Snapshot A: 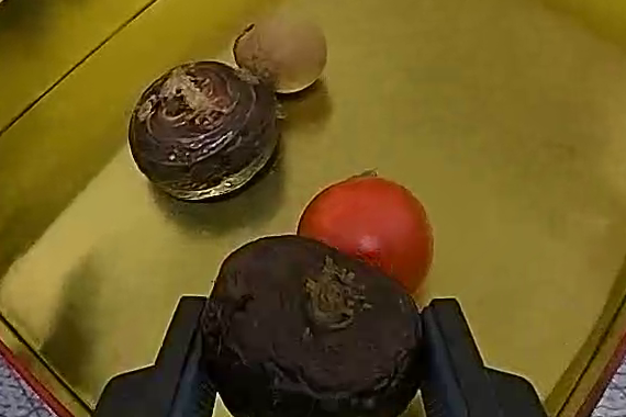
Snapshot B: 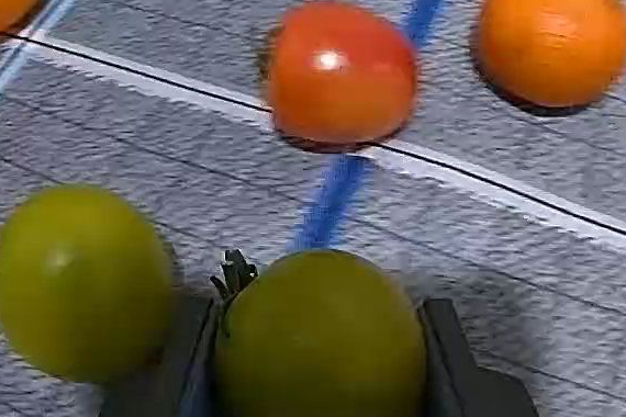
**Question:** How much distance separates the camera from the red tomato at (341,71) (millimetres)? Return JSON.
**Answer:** {"answer_mm": 138}

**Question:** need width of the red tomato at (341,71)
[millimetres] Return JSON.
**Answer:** {"answer_mm": 33}

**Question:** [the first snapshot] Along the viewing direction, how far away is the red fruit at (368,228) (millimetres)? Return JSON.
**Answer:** {"answer_mm": 143}

